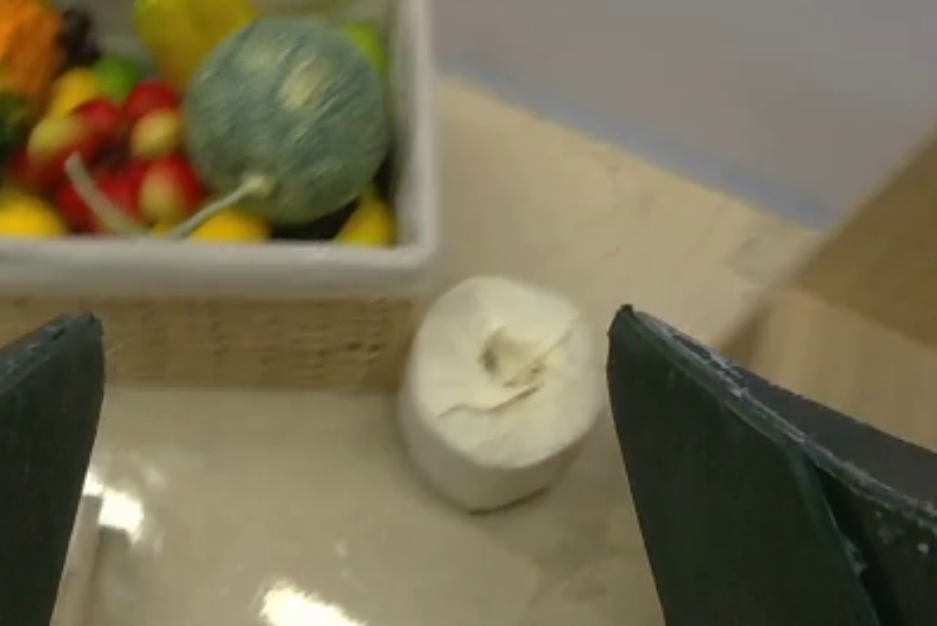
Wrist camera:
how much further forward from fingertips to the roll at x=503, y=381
18.1 centimetres forward.
